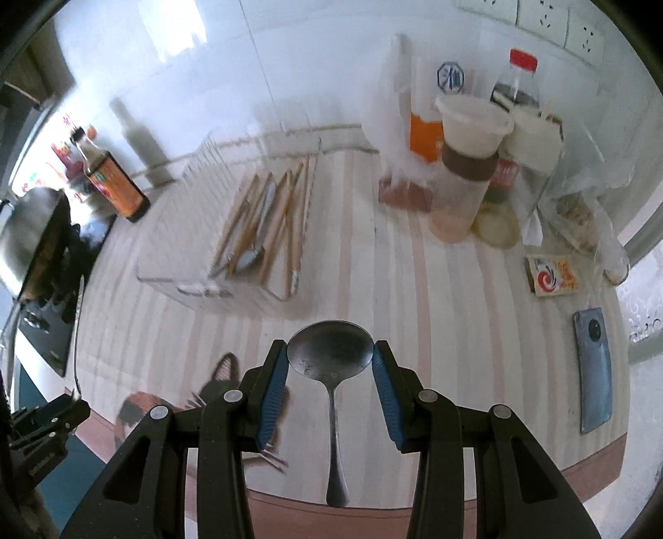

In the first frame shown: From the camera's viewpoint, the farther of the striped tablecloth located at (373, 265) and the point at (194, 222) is the point at (194, 222).
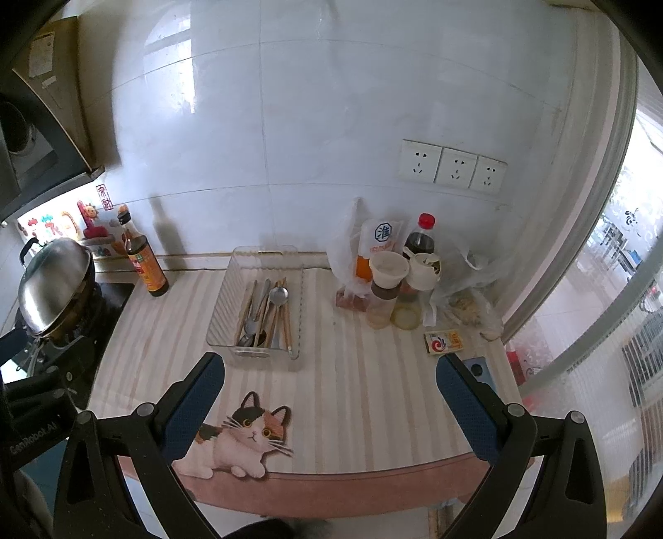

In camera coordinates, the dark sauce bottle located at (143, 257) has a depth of 0.475 m.
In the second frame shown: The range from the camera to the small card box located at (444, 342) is 0.505 m.
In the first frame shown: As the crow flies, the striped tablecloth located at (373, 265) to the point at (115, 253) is 0.489 m.
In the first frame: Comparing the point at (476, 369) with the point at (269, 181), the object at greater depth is the point at (269, 181).
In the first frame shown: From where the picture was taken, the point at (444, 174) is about 0.217 m away.
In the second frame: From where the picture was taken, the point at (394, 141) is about 0.427 m away.
